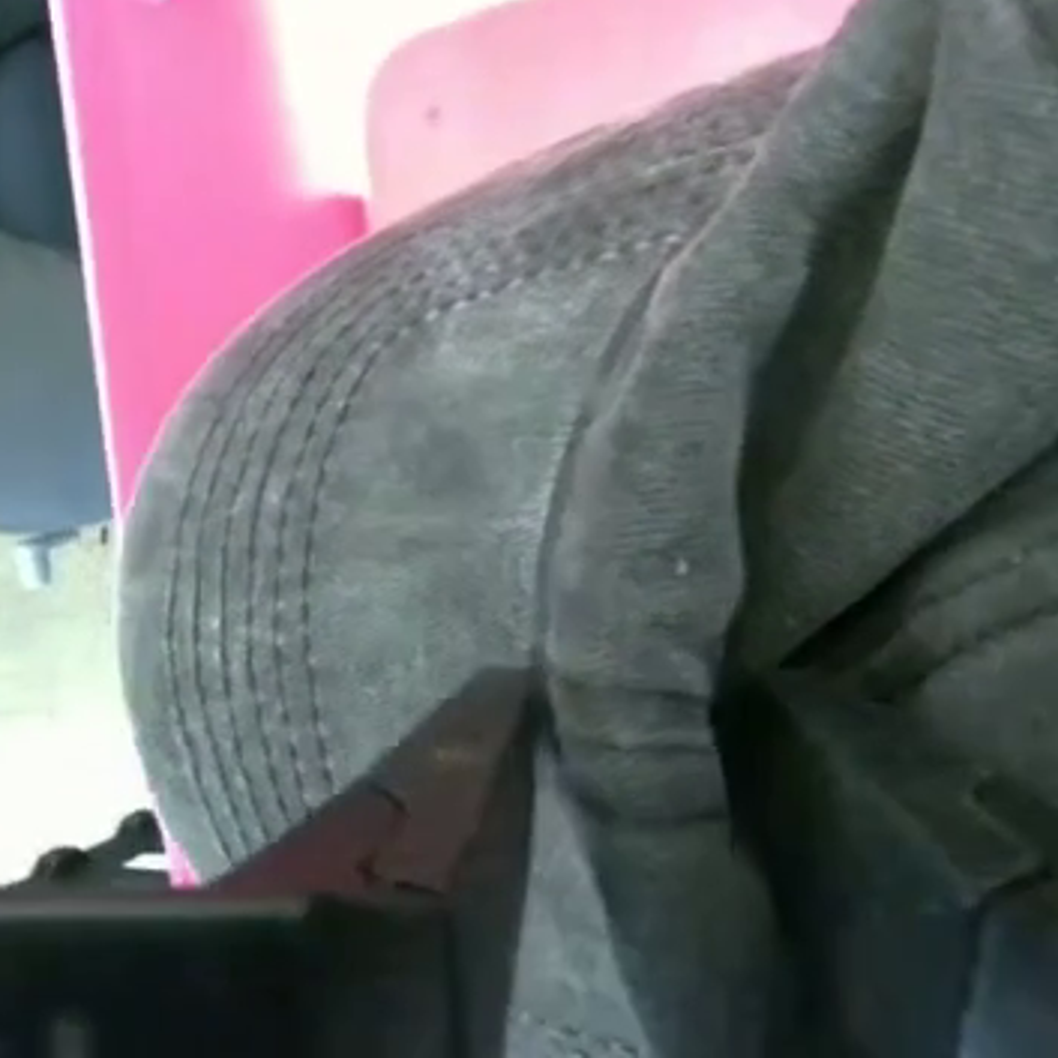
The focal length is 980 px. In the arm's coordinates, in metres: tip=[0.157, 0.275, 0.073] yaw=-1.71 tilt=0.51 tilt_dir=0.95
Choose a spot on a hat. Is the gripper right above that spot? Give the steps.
Hat: at (639, 699)
Where the gripper would land: (644, 690)
Error right in the picture ≈ 0.006 m
Error up in the picture ≈ 0.005 m
Picture right, in the arm's axes = (cos(yaw), sin(yaw)) = (cos(-1.71), sin(-1.71)) = (-0.139, -0.990)
Picture up, in the arm's axes = (-sin(yaw), cos(yaw)) = (0.990, -0.139)
Move = error right × picture right + error up × picture up = 0.006 × (-0.139, -0.990) + 0.005 × (0.990, -0.139) = (0.004, -0.007) m
Goal = tip + move = (0.157, 0.275) + (0.004, -0.007) = (0.161, 0.268) m
Length of the move = √(0.004² + (-0.007)²) = 0.008 m
Lined up (within 0.02 m)? 0.008 < 0.02, so yes
